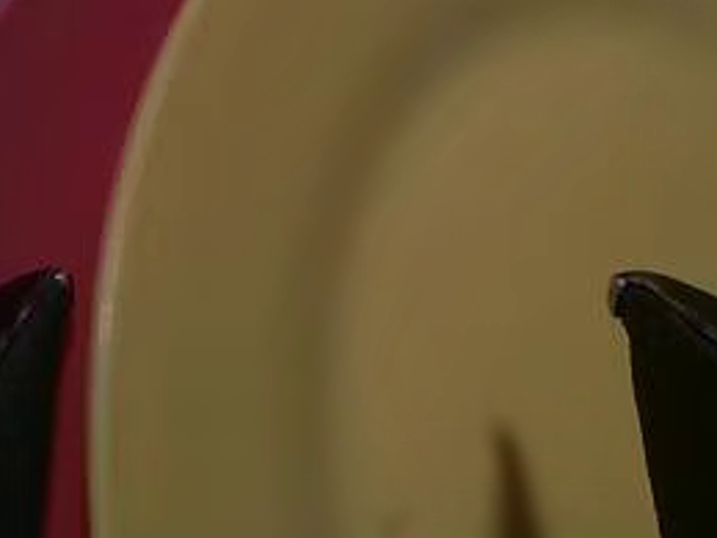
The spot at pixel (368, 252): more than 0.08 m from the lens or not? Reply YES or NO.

YES.

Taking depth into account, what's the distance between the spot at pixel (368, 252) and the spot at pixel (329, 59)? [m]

~0.024 m.

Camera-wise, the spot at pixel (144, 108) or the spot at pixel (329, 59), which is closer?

The spot at pixel (144, 108).

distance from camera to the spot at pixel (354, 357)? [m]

~0.134 m.

